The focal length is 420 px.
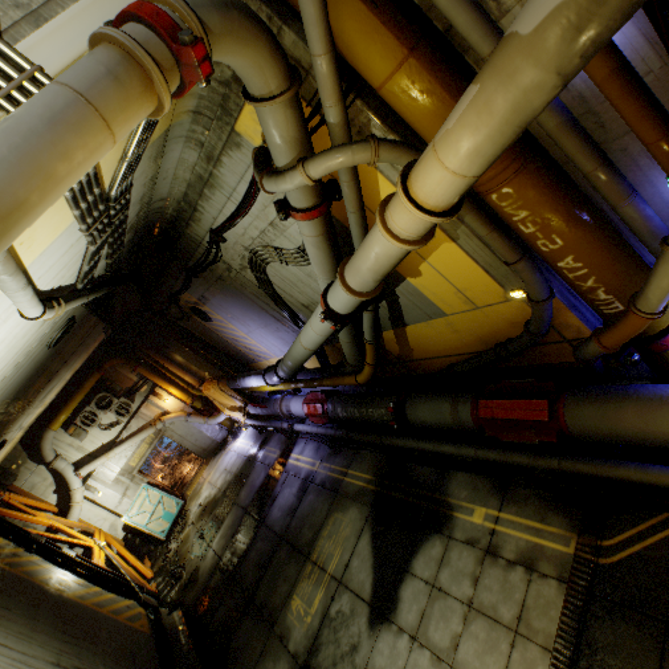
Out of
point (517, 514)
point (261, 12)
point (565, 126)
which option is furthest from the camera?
point (517, 514)

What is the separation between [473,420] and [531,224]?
12.5ft

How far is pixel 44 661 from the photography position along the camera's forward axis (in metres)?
7.89

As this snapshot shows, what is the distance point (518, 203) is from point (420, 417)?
16.7 feet

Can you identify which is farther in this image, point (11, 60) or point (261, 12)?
point (261, 12)

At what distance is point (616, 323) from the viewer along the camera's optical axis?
15.7ft

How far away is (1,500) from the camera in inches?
572

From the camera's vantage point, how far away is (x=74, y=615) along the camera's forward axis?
33.0 feet

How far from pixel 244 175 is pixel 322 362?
21.6ft

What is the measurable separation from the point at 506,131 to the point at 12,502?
1865 centimetres

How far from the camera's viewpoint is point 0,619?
325 inches

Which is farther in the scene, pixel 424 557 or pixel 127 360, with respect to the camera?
pixel 127 360

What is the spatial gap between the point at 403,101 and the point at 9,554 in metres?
13.9

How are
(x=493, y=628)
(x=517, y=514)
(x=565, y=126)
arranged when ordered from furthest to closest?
(x=517, y=514)
(x=493, y=628)
(x=565, y=126)

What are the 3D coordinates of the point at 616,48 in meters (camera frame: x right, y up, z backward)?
(2.21, 2.25, -3.29)

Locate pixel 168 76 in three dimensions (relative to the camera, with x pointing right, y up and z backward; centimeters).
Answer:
(-121, 189, -296)

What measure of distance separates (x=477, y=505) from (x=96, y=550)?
1432 centimetres

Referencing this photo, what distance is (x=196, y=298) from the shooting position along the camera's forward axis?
13.1 meters

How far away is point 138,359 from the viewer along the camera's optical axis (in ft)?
62.1

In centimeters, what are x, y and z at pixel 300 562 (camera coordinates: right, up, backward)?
(-80, -514, -988)

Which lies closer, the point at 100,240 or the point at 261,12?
the point at 261,12

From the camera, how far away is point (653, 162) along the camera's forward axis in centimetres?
417

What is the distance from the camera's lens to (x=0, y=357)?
632 centimetres
